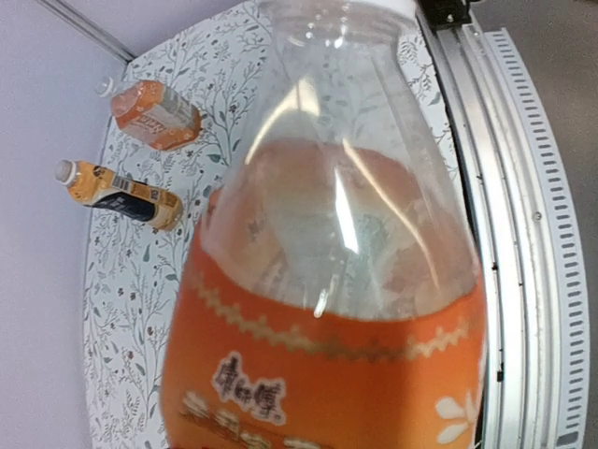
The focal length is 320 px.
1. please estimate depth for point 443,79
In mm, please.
370 mm
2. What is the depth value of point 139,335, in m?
0.48 m
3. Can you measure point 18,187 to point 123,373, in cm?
42 cm
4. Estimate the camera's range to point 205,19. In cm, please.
68 cm
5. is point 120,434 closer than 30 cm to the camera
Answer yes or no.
no
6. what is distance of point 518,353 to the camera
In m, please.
0.27 m
